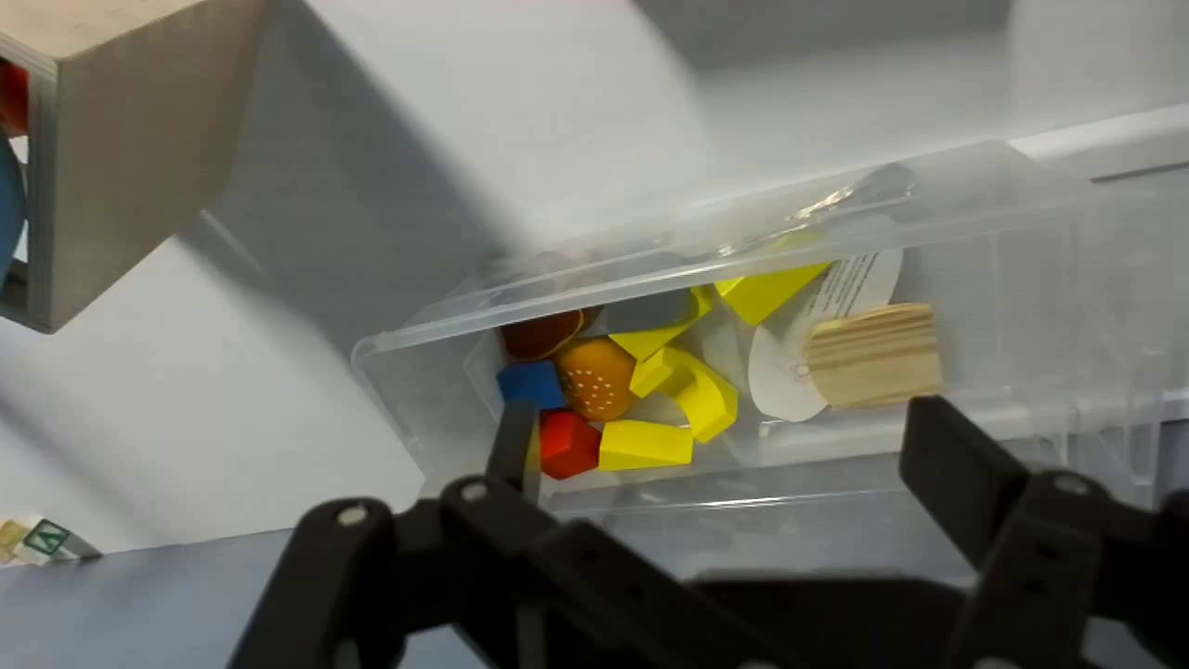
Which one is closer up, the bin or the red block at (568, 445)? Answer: bin
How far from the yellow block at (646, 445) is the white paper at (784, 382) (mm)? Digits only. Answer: 93
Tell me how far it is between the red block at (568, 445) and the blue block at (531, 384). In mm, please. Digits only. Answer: 43
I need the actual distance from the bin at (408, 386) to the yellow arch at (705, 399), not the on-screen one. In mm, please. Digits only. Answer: 171
